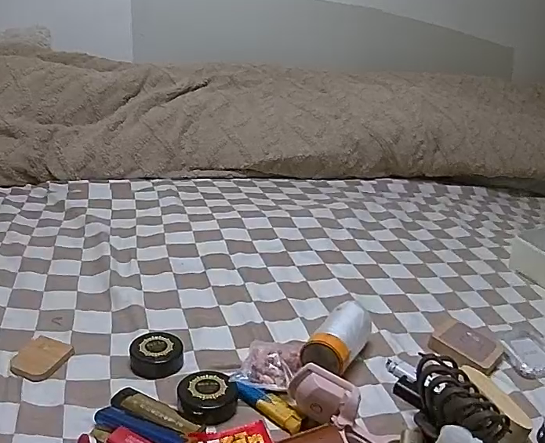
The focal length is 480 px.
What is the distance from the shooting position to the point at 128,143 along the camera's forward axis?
35.55 inches

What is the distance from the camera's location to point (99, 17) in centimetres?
108.7

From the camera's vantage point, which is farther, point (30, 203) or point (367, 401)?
point (30, 203)

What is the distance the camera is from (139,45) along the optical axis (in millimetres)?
1137

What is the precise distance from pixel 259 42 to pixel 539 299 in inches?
35.49

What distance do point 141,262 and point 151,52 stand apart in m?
0.752

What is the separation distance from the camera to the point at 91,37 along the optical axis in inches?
43.16

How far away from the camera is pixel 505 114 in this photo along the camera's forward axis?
112.2 cm

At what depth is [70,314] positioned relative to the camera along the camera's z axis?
0.466m

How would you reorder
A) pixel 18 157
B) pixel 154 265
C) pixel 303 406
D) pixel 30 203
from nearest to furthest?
1. pixel 303 406
2. pixel 154 265
3. pixel 30 203
4. pixel 18 157

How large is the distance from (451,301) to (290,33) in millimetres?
882

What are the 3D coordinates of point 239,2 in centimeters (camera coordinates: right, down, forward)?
(-5.2, -57.0, 116.2)

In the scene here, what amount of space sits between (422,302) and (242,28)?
0.887 meters

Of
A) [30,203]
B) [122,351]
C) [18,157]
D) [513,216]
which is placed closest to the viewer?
[122,351]

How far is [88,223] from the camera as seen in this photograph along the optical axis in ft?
2.214

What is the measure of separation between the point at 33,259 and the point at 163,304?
202 mm

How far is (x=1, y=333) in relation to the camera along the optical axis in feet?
1.379

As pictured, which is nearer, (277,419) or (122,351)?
(277,419)

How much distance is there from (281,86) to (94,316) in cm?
74.9

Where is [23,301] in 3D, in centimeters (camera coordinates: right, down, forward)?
(-27.3, 8.2, 47.8)

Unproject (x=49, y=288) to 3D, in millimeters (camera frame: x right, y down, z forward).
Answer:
(-254, 71, 507)

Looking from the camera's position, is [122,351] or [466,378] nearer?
[466,378]

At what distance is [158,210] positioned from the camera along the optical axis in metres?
0.754
